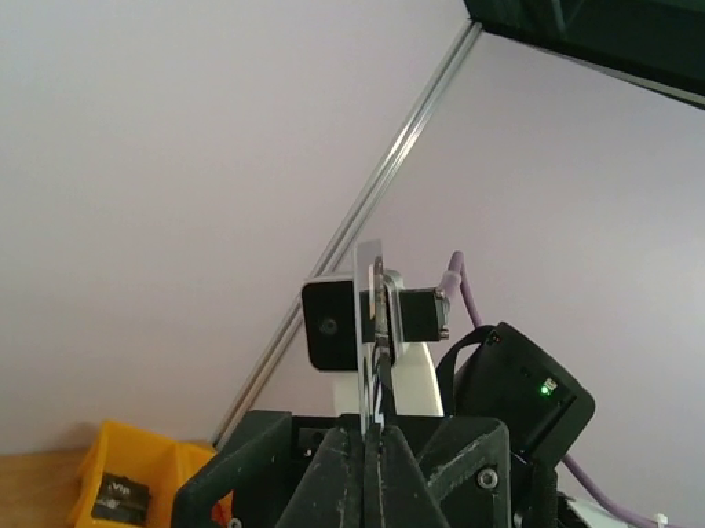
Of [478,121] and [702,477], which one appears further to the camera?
[478,121]

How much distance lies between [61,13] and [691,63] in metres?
3.09

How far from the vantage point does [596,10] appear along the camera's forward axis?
3011mm

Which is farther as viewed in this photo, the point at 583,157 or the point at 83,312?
the point at 583,157

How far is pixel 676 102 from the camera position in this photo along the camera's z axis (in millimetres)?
823

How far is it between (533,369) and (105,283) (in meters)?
0.58

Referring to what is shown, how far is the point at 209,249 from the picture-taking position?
2.626ft

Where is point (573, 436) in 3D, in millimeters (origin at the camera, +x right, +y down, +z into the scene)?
(123, 96, 297)

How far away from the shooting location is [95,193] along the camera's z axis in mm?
625

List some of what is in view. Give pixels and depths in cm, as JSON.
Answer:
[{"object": "yellow bin", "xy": [130, 490], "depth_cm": 75.1}]

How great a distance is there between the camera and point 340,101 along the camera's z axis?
85.4 cm

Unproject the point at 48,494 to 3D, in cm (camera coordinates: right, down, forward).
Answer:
(-38.5, 29.3, 68.2)

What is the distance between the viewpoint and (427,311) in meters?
0.23

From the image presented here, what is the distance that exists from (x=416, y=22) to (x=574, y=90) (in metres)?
0.29

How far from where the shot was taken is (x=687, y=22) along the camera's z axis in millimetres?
2758

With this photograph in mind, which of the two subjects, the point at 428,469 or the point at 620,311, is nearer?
the point at 428,469

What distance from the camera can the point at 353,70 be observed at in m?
0.84

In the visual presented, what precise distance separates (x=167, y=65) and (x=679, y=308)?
745mm
